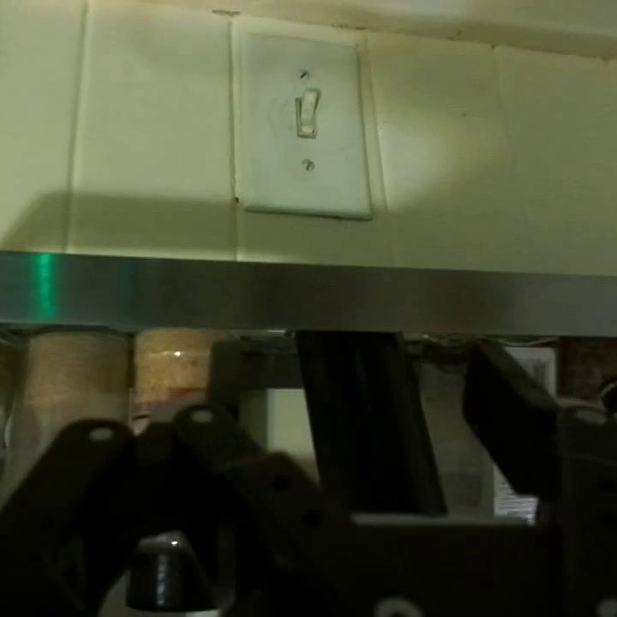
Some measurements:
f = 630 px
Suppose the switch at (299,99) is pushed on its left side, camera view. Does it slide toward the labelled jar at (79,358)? no
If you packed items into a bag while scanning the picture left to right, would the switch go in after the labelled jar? yes
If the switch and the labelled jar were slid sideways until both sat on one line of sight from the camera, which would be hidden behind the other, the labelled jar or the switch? the switch
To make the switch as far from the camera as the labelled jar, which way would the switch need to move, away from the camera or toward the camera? toward the camera
